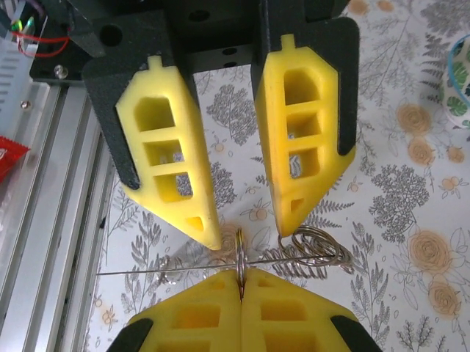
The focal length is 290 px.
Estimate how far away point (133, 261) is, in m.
0.26
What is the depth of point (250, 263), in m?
0.26
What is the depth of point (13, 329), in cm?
23.3
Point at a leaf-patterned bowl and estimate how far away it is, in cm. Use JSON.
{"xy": [459, 51], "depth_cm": 30.1}
